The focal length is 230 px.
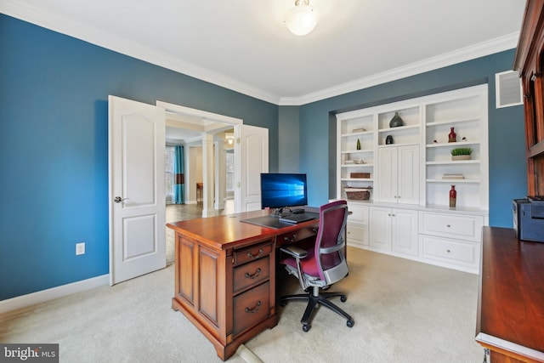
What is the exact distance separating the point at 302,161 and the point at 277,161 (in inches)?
19.4

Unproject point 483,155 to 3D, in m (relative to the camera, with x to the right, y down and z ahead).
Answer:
(2.77, -0.35, 3.05)

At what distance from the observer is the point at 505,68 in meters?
2.63

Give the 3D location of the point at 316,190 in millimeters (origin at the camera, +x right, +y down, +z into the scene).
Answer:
(856, 163, 4457)

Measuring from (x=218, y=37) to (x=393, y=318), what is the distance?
3271 mm

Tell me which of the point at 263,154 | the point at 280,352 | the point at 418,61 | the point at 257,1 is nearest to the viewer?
the point at 280,352

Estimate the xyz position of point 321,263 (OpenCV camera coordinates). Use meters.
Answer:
(0.38, 0.64, 1.79)

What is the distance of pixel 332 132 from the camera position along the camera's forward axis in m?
4.35

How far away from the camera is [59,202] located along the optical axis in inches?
92.0

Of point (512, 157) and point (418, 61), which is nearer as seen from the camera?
point (512, 157)

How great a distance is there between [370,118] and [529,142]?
256 cm

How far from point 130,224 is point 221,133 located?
4.99 meters

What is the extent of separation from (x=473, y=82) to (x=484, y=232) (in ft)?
7.27

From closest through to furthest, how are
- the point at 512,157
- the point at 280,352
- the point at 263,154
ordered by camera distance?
the point at 280,352 → the point at 512,157 → the point at 263,154

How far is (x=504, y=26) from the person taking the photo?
2.38 m

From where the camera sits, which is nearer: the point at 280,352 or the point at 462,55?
the point at 280,352

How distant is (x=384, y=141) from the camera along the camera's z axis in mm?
3916

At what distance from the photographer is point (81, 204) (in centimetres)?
246

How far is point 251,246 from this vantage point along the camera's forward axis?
66.2 inches

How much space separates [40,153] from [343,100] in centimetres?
407

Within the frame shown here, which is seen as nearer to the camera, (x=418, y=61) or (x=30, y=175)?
(x=30, y=175)

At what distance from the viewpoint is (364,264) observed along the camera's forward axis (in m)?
3.13

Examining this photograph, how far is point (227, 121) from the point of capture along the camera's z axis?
149 inches
